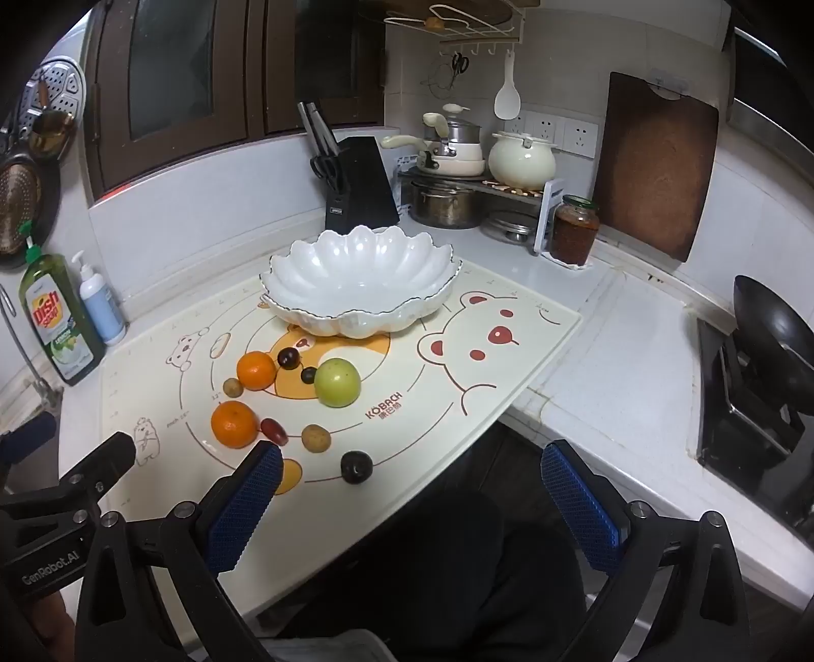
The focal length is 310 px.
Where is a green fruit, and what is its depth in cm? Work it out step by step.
Pixel: (337, 385)
Endpoints: (337, 358), (337, 407)
Size in pixels = 407 - 358 = 49 px
True size ≈ 4.9 cm
Depth = focal length · true size / size in pixels = 310 · 4.9 / 49 = 31.0 cm
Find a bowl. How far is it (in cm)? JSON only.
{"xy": [362, 283], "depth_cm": 49.6}
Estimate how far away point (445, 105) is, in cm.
59.3
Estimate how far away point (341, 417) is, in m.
0.307
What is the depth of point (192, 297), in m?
0.491
